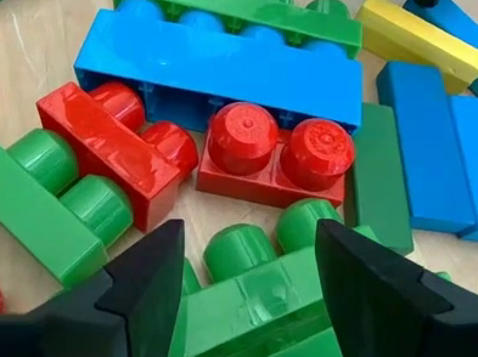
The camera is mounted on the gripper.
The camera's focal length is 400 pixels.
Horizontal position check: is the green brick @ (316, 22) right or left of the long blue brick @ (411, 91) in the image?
left
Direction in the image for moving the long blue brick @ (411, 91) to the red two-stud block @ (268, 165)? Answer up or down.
down
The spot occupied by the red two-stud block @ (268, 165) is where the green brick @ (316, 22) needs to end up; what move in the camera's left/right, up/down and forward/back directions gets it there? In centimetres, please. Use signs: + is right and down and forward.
[-2.8, 7.2, -2.8]
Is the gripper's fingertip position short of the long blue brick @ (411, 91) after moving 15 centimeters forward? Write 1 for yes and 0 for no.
0
